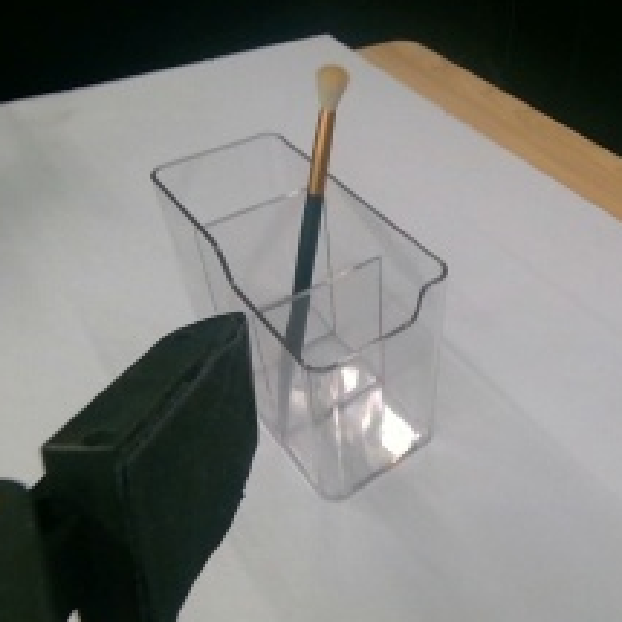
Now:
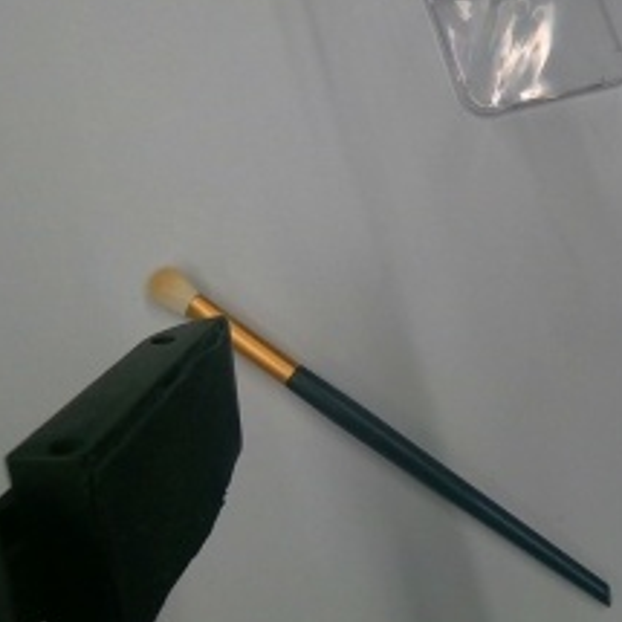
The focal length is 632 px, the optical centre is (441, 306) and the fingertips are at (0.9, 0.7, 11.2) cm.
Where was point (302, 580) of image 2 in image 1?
out of view
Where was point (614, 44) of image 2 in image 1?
[413, 419]
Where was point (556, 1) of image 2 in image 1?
[366, 404]
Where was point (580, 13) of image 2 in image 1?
[384, 406]
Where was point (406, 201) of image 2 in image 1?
[300, 585]
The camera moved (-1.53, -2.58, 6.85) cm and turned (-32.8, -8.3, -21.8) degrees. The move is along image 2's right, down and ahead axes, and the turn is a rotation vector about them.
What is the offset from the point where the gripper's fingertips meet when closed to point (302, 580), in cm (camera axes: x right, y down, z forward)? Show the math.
In image 1: out of view, so can't triangulate
Depth ≈ 16.7 cm
Right of the camera = (x − centre x) × depth / focal length = (302 − 441) × 16.7 / 632 = -3.7 cm
Down from the camera = (y − centre y) × depth / focal length = (580 − 306) × 16.7 / 632 = 7.2 cm
Offset = (right, down, depth) − fingertips = (-3.7, 7.2, 16.7) − (0.9, 0.7, 11.2) = (-4.6, 6.5, 5.5) cm
Would the fingertips close on that exact spot? no
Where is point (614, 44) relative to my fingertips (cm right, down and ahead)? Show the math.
In image 1: (413, 419)
Lens distortion: small
Without the rotation = (413, 419) rotated by (32.8, 8.3, 21.8) degrees = (537, 49)
Disparity in x = 537 − 614 = -77 px
Pixels from centre = 537 − 441 = 96 px
Depth = (focal length × move right − pixels from centre × move ahead) / disparity = (632 × (-1.53) − 96 × 6.85) / (-77) = (-966.96 − 657.6) / (-77) = -1624.56 / (-77) = 21.1 cm
Right of the camera = (x − centre x) × depth / focal length = (614 − 441) × 21.1 / 632 = 5.8 cm
Down from the camera = (y − centre y) × depth / focal length = (44 − 306) × 21.1 / 632 = -8.7 cm
Offset = (right, down, depth) − fingertips = (5.8, -8.7, 21.1) − (0.9, 0.7, 11.2) = (4.9, -9.4, 9.9) cm
Would the fingertips close on that exact spot? no
